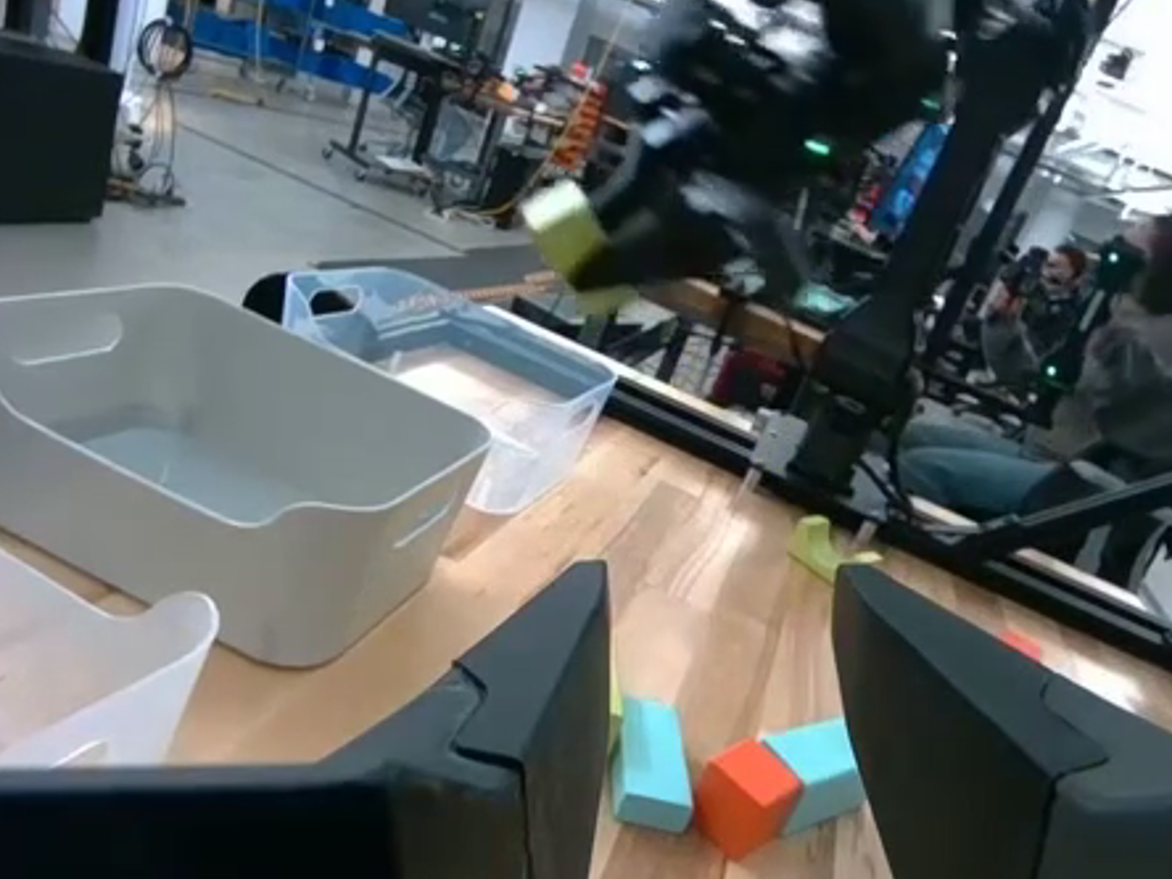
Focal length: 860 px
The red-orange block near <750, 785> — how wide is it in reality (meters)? 0.041 meters
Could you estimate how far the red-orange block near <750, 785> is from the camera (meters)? 0.337 meters
